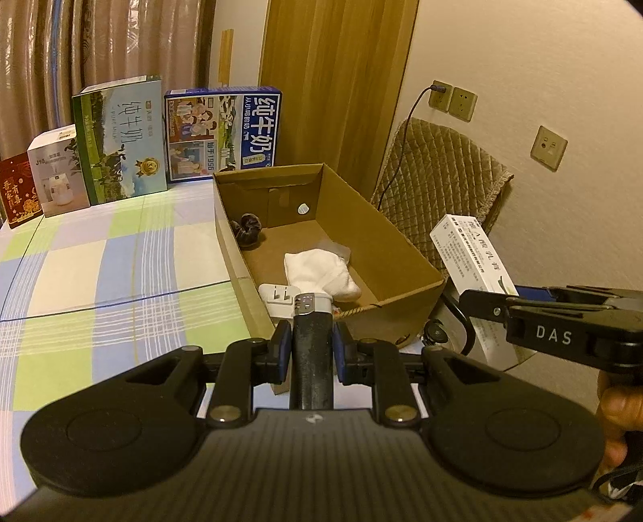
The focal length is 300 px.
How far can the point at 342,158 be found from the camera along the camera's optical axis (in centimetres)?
97.9

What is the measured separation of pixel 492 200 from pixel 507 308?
62.1cm

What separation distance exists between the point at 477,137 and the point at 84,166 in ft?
3.255

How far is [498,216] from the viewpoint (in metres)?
0.710

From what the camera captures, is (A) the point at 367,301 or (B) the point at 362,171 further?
(B) the point at 362,171

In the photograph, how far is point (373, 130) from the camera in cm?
96.6

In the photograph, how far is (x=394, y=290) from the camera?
42.4 cm

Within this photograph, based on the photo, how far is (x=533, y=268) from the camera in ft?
2.086

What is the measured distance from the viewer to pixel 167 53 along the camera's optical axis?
3.605 ft

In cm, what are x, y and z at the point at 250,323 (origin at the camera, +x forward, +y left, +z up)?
(36.4, 7.9, -8.6)

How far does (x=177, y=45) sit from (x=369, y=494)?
64.42 inches

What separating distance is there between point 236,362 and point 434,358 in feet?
0.204

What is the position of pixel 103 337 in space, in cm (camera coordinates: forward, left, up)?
(33.6, 29.7, -11.7)

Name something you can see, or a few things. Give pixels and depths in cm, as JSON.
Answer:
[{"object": "open brown cardboard box", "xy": [402, 257], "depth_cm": 39.5}, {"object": "bench", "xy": [101, 273], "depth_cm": 42.1}, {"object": "plug adapter", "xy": [277, 299], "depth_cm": 36.1}]

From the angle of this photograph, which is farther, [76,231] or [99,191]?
[99,191]

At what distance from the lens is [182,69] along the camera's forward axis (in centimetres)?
117.2

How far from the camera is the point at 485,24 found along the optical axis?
539mm

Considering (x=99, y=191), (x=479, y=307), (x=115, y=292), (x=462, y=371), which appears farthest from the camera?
(x=99, y=191)
